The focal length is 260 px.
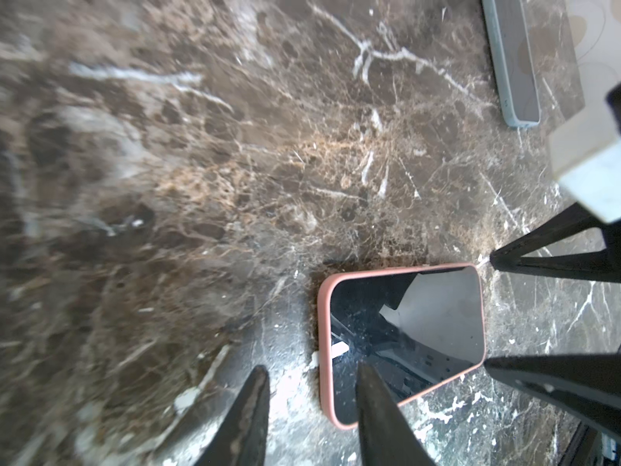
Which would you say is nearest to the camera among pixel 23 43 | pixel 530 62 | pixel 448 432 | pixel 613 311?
pixel 23 43

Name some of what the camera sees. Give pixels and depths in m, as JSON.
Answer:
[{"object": "light blue phone case", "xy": [516, 72], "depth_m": 0.282}]

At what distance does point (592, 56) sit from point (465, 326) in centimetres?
60.6

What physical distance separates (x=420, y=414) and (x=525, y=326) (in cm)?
16.9

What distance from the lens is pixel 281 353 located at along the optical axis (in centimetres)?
13.0

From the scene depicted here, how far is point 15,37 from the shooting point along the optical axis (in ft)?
0.304

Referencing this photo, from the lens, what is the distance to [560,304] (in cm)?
30.9

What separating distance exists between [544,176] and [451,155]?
0.199 meters

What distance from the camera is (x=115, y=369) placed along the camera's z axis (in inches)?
3.84

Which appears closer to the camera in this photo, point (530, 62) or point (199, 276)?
point (199, 276)

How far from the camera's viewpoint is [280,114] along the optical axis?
5.62 inches

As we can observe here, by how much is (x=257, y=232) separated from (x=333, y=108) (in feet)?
0.292

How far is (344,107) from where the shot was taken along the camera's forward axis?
0.167m

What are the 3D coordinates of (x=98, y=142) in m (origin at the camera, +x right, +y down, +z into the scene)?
(-0.082, -0.033, 0.102)

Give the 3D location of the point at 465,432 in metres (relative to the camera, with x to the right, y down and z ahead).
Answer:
(0.118, 0.142, 0.197)

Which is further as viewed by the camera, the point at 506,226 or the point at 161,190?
the point at 506,226

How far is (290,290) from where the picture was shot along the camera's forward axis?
0.136m

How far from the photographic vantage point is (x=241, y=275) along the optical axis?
124 mm
